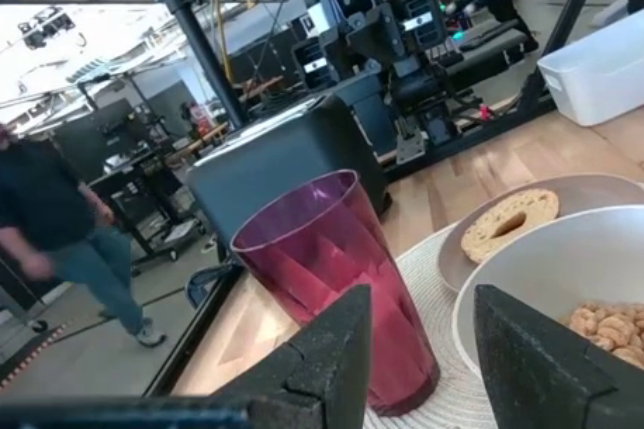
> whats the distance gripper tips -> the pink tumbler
0.149 m
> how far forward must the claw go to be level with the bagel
0.312 m
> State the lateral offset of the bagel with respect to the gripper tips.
0.124 m right
